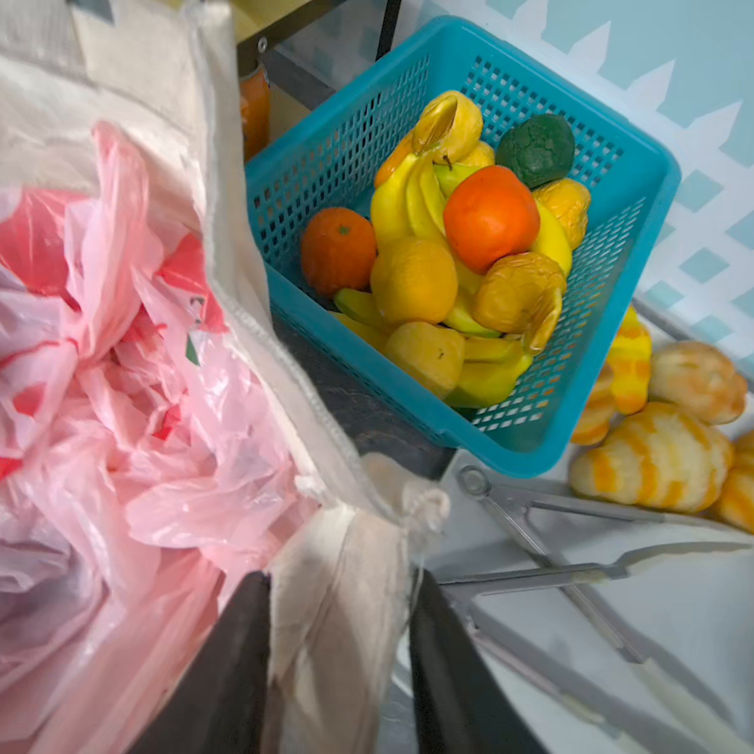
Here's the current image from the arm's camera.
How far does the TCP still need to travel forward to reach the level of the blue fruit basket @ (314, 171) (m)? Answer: Roughly 0.306 meters.
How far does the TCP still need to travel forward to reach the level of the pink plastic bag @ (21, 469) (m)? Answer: Roughly 0.083 meters.
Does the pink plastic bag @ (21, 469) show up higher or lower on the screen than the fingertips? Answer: Higher.
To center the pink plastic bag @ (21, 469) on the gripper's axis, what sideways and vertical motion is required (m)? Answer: Left by 0.136 meters, then down by 0.034 meters.
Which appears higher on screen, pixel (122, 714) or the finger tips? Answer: The finger tips.
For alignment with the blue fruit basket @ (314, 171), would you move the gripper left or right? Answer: Left.
